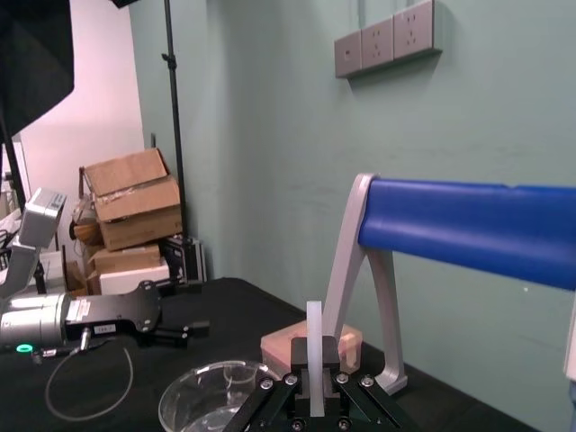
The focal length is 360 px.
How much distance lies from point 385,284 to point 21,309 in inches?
15.26

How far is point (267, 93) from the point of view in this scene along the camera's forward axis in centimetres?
115.5

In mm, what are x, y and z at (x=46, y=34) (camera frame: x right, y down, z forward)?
(-734, -561, 1052)

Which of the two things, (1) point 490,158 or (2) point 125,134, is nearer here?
(1) point 490,158

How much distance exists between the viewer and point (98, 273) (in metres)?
1.640

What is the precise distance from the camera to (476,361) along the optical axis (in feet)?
2.325

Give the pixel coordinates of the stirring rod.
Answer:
(314, 354)

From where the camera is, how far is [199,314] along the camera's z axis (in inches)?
26.96

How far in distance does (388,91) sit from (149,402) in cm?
73.2

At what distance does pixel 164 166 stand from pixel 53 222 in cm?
157.6

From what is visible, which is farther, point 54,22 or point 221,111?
point 221,111

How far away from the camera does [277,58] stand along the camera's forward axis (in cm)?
108.7

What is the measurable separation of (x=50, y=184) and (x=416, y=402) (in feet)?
8.240

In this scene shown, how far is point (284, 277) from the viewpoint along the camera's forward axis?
4.058 feet

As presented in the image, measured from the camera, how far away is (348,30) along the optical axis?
846 mm

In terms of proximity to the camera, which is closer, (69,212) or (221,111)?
(221,111)

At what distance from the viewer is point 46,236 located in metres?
0.314

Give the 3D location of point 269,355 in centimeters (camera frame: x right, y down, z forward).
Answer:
(-2.9, 17.4, 46.1)
